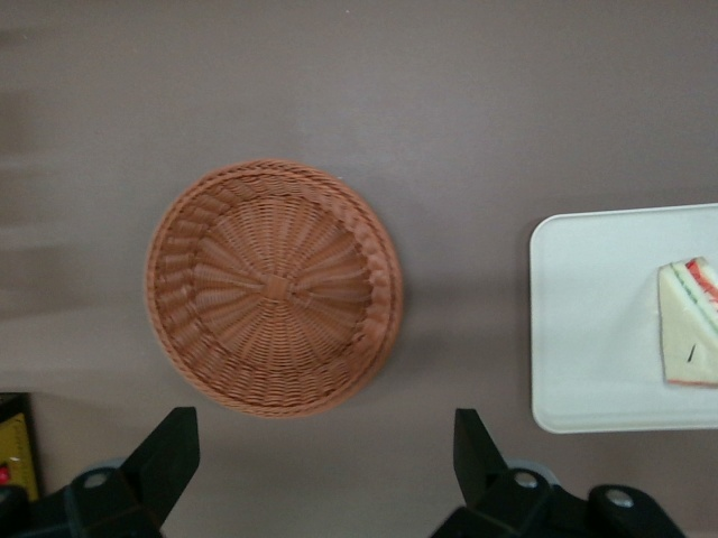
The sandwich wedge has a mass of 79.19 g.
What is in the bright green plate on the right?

The plate is white, and it holds a sandwich wedge.

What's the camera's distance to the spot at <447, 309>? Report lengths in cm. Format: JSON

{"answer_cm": 52.5}

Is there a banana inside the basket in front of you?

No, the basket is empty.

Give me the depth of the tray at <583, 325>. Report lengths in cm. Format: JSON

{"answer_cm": 51.3}

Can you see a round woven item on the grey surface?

Yes, there is a round woven item on the grey surface.

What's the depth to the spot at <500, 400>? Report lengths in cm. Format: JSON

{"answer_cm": 53.8}

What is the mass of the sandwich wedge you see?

The sandwich wedge has a mass of 79.19 g.

